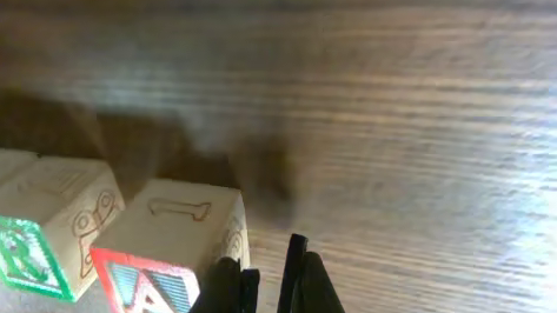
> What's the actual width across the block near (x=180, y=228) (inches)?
The real-world width of the block near (x=180, y=228) is close to 1.7 in.
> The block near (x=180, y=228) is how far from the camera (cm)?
Along the camera's viewing axis, the block near (x=180, y=228) is 9.6 cm out.
